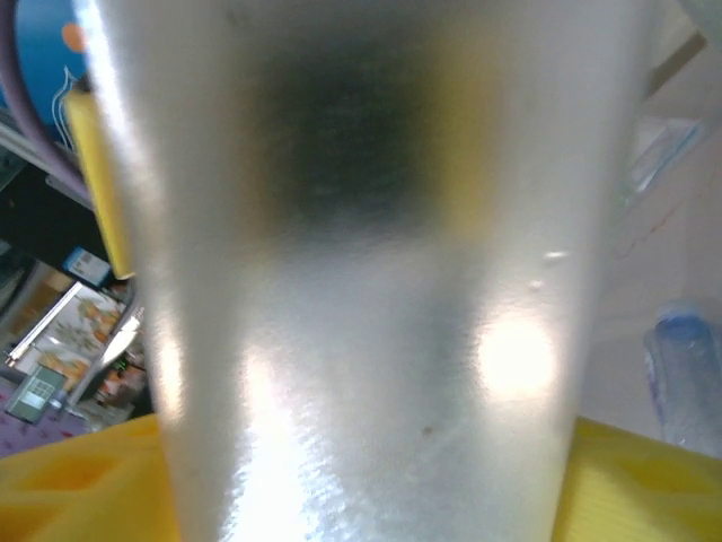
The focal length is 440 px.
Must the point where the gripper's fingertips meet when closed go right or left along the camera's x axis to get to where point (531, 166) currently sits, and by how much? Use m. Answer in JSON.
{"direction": "right", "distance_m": 0.023}

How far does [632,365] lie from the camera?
40.9cm

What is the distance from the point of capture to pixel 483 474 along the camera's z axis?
0.07 meters

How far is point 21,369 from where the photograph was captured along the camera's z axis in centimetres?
295.1

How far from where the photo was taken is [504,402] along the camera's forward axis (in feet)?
0.23

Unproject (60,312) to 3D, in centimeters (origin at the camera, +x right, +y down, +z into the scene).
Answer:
(-192.5, 26.5, 283.3)

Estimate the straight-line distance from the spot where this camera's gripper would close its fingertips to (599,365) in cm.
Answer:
42.0

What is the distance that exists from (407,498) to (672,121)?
0.63 m

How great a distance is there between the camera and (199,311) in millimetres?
65

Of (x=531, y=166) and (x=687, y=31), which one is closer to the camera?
(x=531, y=166)

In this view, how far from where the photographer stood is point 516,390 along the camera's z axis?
0.225 feet

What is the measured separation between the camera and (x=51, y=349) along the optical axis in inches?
114.19

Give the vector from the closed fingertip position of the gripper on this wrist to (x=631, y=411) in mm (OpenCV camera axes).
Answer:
(238, 90, 292)

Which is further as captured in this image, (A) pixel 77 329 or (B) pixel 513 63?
(A) pixel 77 329

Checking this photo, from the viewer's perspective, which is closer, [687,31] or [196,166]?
[196,166]

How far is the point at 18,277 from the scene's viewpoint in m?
2.53

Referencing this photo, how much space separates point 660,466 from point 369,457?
47mm

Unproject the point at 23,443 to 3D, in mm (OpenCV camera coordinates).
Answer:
(-2065, 1058, 2701)

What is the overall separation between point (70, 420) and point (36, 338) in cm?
57.9

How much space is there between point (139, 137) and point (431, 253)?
0.138ft

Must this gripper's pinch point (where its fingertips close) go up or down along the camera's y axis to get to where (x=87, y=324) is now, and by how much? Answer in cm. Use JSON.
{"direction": "down", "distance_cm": 31.9}

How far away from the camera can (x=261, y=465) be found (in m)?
0.07

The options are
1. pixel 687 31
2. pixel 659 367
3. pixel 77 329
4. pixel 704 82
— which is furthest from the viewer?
pixel 77 329

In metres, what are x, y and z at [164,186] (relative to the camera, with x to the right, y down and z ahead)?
(-0.026, -0.011, 0.058)

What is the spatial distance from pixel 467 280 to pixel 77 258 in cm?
87.8

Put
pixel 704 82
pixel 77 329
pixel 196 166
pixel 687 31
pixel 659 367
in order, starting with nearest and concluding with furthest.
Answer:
1. pixel 196 166
2. pixel 659 367
3. pixel 704 82
4. pixel 687 31
5. pixel 77 329
